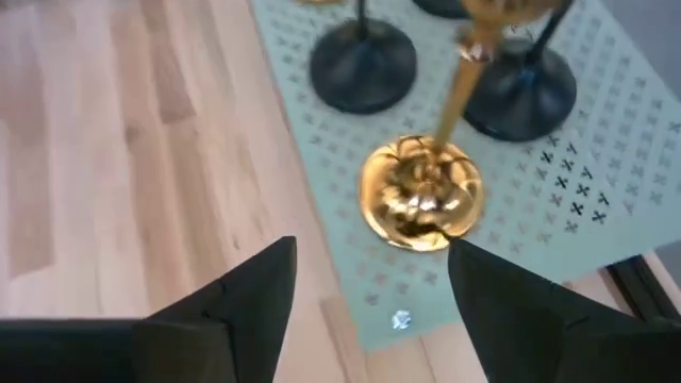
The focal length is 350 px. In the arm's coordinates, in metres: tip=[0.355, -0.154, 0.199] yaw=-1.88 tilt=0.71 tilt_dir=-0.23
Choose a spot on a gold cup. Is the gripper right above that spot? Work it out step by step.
Gold cup: at (421, 196)
Spot straight below the gripper: (371, 277)
Error right in the image: about 0.027 m
Error up in the image: about 0.039 m
Image right, in the arm's axes = (cos(yaw), sin(yaw)) = (cos(-1.88), sin(-1.88)) = (-0.304, -0.953)
Image up, in the arm's axes = (-sin(yaw), cos(yaw)) = (0.953, -0.304)
Move = error right * image right + error up * image up = 0.027 * (-0.304, -0.953) + 0.039 * (0.953, -0.304) = (0.029, -0.038) m
New position = tip + move = (0.355, -0.154) + (0.029, -0.038) = (0.384, -0.192) m
Length of the move = sqrt(0.029^2 + (-0.038)^2) = 0.048 m
Lined up (within 0.02 m)? 0.048 >= 0.02, so no
